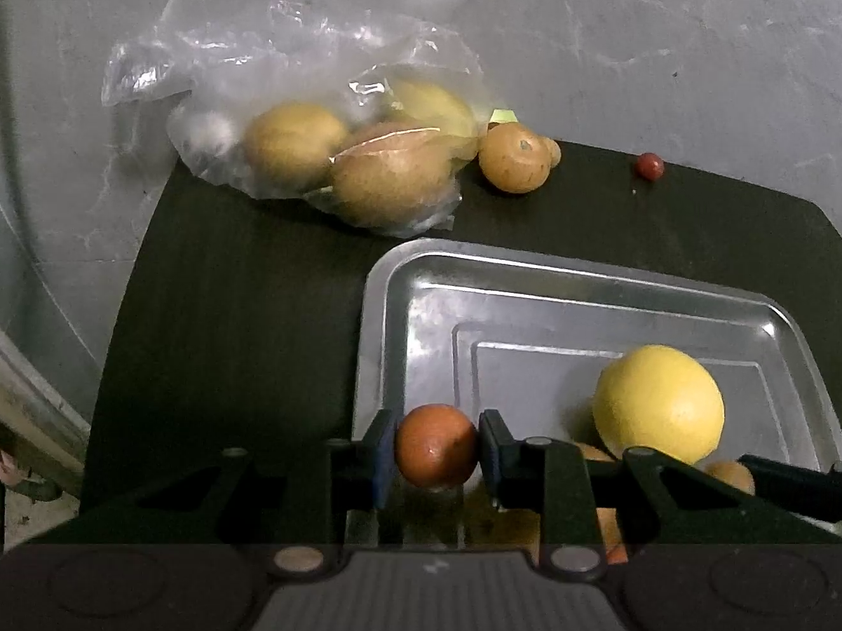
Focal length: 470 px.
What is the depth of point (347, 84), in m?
0.244
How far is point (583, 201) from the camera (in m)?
0.326
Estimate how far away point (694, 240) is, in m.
0.332
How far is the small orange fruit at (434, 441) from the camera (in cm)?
15.0
